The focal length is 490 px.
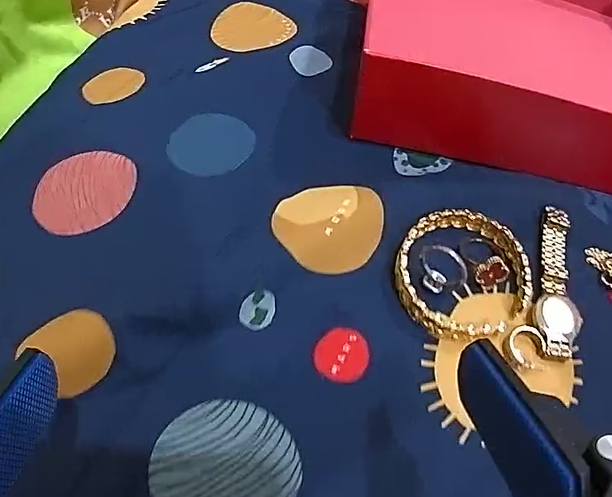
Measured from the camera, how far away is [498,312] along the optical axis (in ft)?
0.615

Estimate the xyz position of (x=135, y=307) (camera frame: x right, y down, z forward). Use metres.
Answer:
(-0.062, 0.022, 0.173)

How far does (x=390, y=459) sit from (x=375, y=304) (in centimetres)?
5.9

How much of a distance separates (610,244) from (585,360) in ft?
0.218

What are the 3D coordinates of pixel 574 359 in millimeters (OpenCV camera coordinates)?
(111, 47, 178)

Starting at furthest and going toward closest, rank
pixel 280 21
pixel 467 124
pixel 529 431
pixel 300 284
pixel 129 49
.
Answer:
pixel 280 21
pixel 129 49
pixel 467 124
pixel 300 284
pixel 529 431

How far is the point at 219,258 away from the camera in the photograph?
18.9 centimetres

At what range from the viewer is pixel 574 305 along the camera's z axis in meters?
0.187

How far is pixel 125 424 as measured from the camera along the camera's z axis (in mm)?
149

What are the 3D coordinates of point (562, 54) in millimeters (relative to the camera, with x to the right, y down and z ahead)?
(189, -133, 301)

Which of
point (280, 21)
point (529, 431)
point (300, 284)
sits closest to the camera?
point (529, 431)

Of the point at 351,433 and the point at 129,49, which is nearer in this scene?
the point at 351,433

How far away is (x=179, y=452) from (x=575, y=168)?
21.4 cm

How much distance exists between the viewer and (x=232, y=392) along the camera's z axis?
16.1 centimetres

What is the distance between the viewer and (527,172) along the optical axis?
0.225 metres

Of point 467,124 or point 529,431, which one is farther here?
point 467,124

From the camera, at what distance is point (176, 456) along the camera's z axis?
0.146m

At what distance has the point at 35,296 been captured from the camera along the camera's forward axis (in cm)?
17.0

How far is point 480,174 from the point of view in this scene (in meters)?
0.224

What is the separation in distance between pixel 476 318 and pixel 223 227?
0.355 feet

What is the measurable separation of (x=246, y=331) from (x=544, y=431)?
0.376 feet

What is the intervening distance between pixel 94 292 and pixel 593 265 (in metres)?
0.217

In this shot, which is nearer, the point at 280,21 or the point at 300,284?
the point at 300,284
